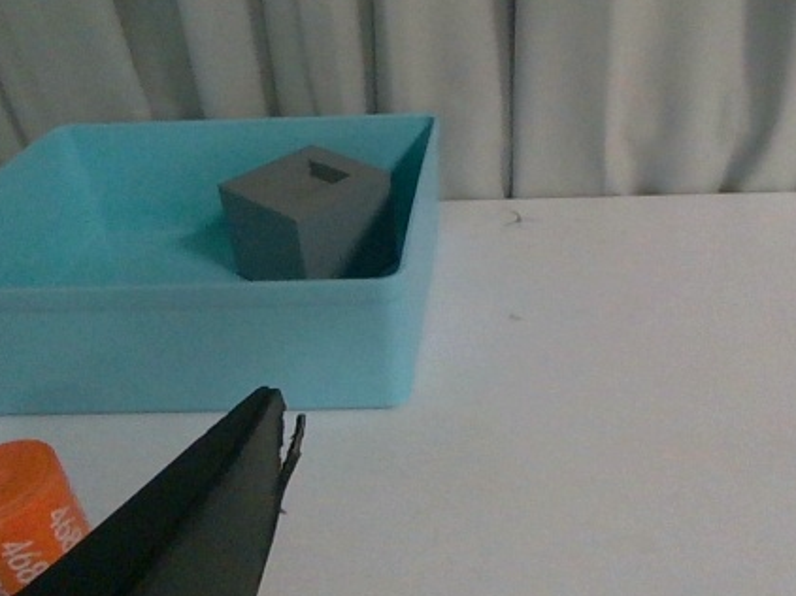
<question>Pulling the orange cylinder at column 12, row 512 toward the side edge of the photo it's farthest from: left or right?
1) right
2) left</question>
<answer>1</answer>
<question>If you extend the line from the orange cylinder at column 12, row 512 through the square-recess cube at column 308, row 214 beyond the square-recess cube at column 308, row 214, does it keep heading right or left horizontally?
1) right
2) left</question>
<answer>1</answer>
